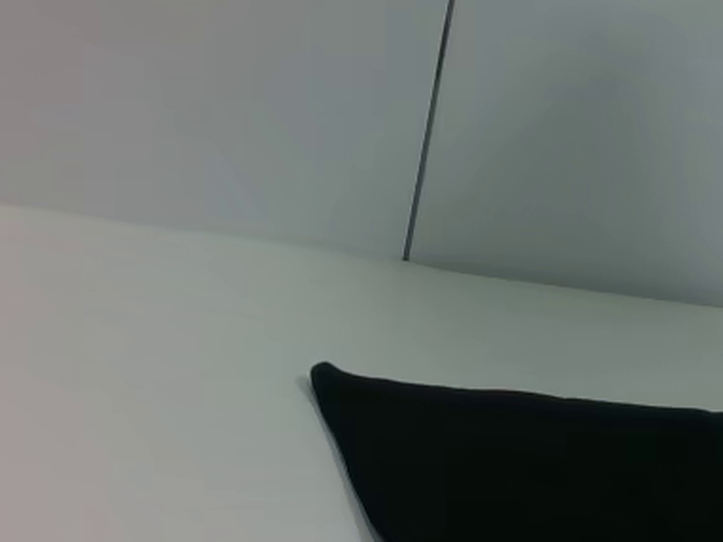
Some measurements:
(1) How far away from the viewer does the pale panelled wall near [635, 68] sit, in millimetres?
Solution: 938 mm
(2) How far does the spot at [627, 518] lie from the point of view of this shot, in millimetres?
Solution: 485 mm
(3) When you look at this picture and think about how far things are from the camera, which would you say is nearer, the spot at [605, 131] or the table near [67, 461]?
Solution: the table near [67, 461]
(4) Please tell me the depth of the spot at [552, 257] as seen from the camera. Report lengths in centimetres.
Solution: 96.8 cm
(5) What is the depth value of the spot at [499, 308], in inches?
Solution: 33.4 in
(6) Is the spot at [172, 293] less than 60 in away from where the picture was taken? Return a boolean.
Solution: true
